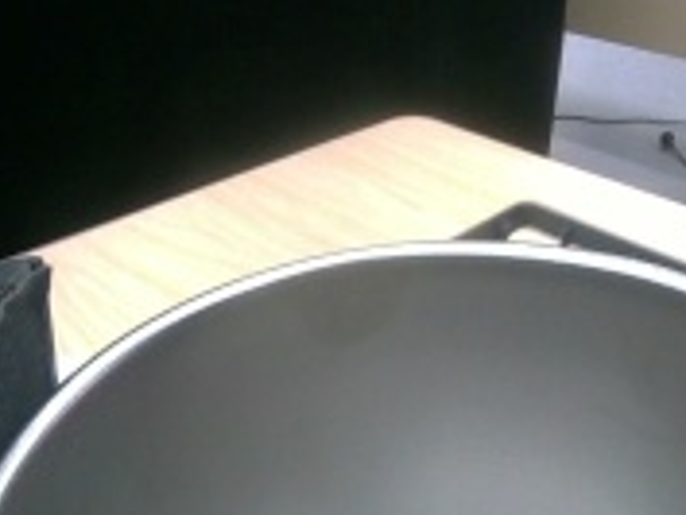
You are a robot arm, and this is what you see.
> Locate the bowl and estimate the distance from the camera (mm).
<498, 482>, 99 millimetres
